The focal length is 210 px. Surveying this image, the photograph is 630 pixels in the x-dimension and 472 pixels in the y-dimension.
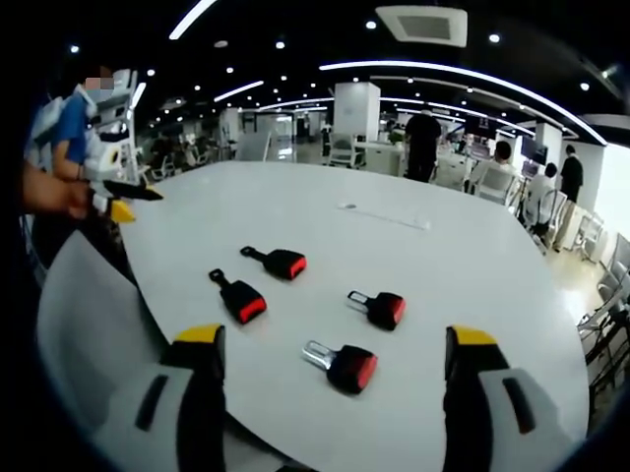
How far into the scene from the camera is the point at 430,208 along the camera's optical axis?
700 mm

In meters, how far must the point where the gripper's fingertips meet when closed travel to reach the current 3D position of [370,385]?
0.143

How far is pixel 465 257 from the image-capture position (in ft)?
1.404

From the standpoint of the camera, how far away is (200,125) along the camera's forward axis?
500.8cm

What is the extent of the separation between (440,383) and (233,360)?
0.270 m

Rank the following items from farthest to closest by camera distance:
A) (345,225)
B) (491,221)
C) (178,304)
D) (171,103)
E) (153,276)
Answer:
1. (171,103)
2. (491,221)
3. (345,225)
4. (153,276)
5. (178,304)

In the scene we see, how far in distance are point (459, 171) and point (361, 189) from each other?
2.560 m

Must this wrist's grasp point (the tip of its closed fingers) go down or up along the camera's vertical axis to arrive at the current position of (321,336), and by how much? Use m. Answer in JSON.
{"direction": "down", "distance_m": 0.072}

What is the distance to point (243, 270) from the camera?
1.253ft

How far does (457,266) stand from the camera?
1.302 ft

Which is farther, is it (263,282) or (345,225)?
(345,225)

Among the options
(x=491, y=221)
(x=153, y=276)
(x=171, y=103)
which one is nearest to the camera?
(x=153, y=276)

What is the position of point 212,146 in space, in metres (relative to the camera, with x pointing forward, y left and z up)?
(5.202, 3.461, 2.845)

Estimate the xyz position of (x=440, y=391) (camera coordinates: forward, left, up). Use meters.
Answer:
(0.176, -0.142, -0.190)

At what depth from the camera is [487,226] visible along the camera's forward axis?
594 millimetres

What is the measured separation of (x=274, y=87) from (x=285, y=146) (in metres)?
2.091

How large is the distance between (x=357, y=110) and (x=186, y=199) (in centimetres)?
506.7

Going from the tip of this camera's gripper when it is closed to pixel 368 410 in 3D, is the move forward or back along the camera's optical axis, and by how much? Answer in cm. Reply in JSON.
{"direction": "forward", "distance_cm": 4.5}

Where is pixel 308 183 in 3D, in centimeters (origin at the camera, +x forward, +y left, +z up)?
(94.5, 8.0, 26.1)

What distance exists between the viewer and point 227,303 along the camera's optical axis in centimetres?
28.2

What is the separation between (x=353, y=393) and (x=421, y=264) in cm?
30.5

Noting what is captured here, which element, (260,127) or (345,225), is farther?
(260,127)

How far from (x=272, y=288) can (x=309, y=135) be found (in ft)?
20.751

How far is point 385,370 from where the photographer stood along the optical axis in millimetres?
216

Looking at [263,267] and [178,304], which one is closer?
[178,304]

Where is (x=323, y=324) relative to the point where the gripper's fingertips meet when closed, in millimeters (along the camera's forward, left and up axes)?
(159, 8, -61)

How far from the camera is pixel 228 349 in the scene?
23.5 cm
